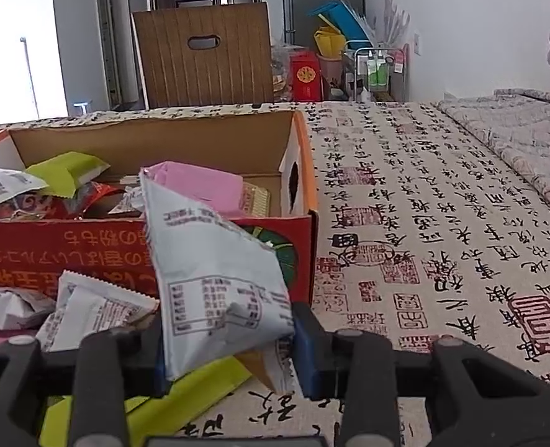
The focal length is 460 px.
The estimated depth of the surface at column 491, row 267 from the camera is 1.0 feet.
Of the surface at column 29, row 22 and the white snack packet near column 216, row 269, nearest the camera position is the white snack packet near column 216, row 269.
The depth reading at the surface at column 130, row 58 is 12.7 feet.
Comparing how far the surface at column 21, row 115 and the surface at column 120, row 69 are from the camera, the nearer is the surface at column 21, row 115.
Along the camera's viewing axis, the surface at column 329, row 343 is 0.3 feet out.
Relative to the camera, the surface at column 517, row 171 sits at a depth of 1.5 feet.
